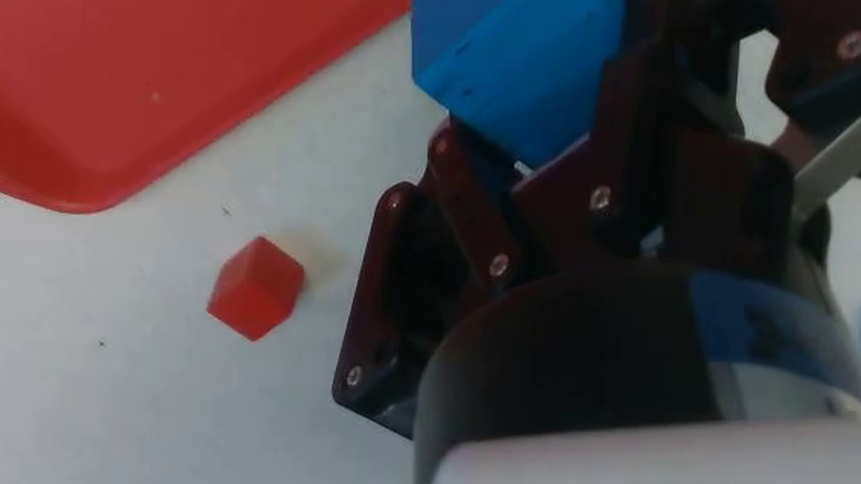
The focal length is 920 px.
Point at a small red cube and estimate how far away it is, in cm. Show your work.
Position in the image: (260, 282)
Edge pixels: (231, 327), (282, 251)
Size in pixels = sqrt((282 - 231)^2 + (327 - 251)^2) = 92 px
Physical size: about 4.0 cm
Distance = focal length * physical size / size in pixels = 920 * 4.0 / 92 = 40.0 cm
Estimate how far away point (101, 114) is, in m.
0.391
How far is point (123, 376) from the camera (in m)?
0.483
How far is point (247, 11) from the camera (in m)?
0.360
